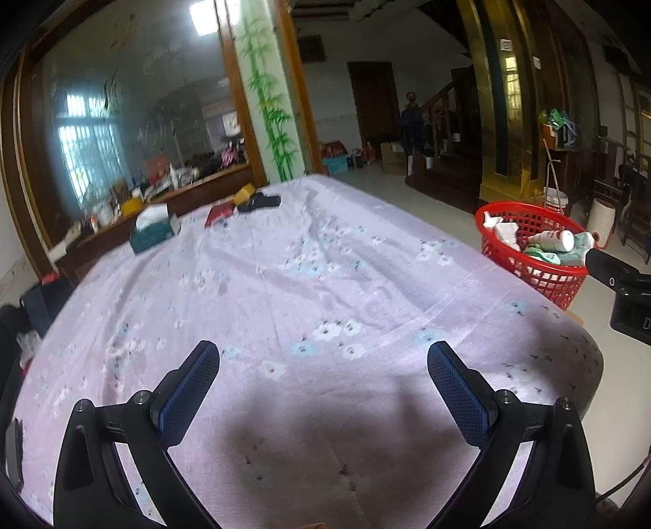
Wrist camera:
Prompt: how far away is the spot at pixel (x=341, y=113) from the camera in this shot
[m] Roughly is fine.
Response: Around 3.92 m

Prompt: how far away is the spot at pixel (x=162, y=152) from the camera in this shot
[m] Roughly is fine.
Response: Around 0.87 m

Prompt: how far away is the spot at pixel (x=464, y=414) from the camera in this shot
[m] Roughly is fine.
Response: Around 0.07 m

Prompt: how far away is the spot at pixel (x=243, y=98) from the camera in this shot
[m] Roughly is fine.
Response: Around 0.78 m

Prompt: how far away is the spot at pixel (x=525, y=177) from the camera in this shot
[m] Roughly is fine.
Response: Around 1.31 m

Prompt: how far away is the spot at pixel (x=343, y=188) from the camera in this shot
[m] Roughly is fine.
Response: Around 0.60 m

